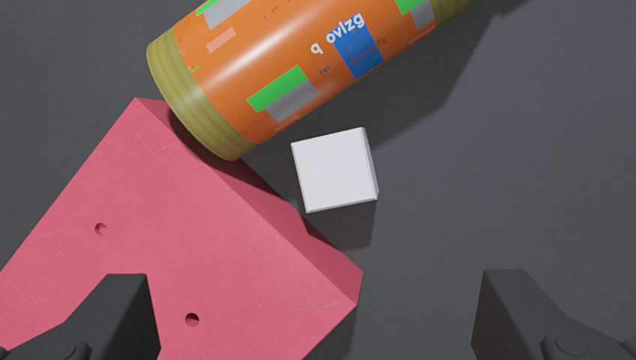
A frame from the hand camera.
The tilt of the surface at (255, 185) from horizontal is 90°.
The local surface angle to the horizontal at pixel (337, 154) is 0°.
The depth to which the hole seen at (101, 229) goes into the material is 0.003 metres.
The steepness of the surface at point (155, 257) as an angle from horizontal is 0°.
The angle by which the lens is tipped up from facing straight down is 11°.
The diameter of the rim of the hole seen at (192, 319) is 0.007 metres.
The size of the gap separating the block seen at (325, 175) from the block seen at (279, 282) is 0.011 metres.
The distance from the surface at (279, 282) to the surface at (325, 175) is 0.053 metres.
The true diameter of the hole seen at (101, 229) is 0.007 metres.
